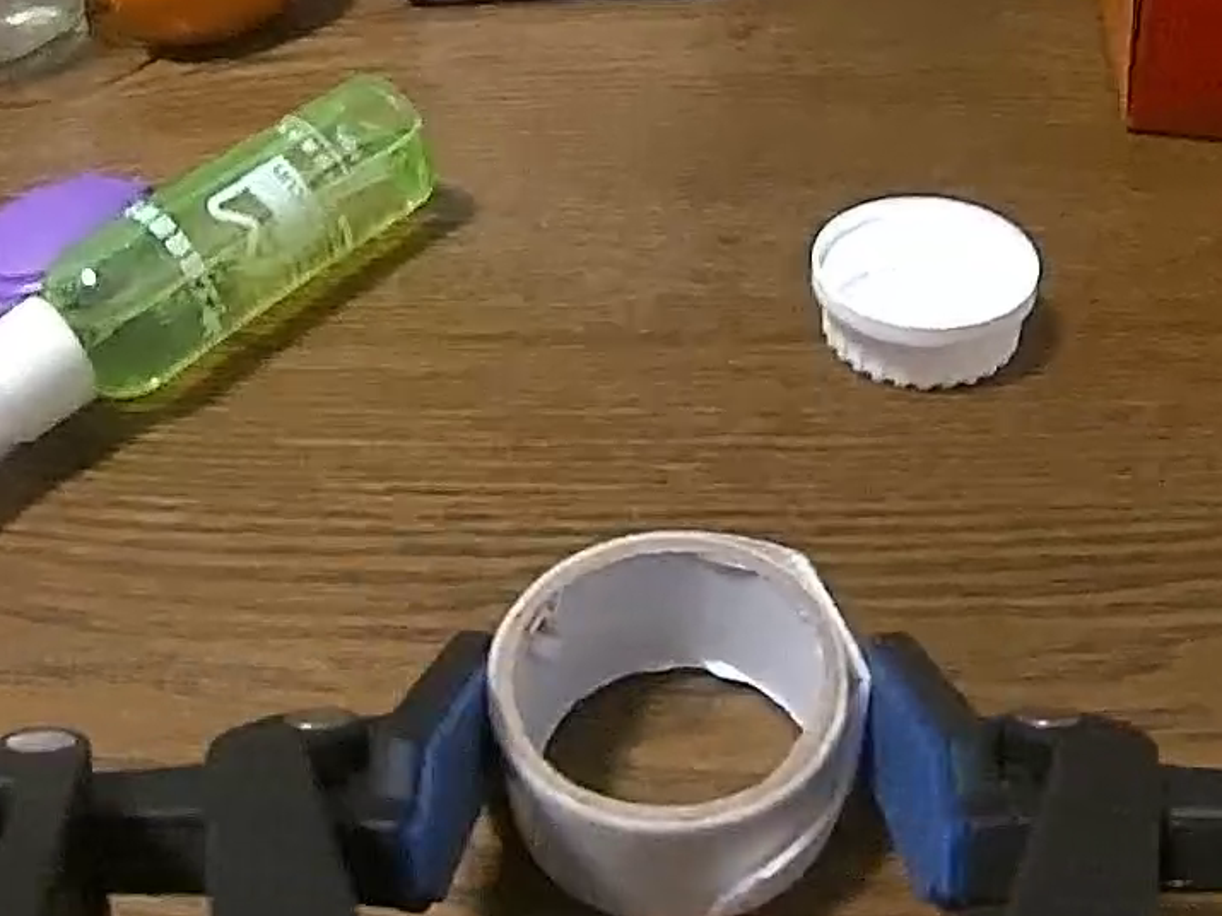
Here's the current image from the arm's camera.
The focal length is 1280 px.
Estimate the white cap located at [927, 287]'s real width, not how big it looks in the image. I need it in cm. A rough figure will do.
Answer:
4 centimeters
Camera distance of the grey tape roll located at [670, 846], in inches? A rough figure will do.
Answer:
5 inches
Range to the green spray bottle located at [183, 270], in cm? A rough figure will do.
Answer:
22 centimeters
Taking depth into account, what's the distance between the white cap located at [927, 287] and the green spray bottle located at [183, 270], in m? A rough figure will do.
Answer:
0.14 meters
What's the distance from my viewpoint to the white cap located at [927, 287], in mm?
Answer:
223 millimeters
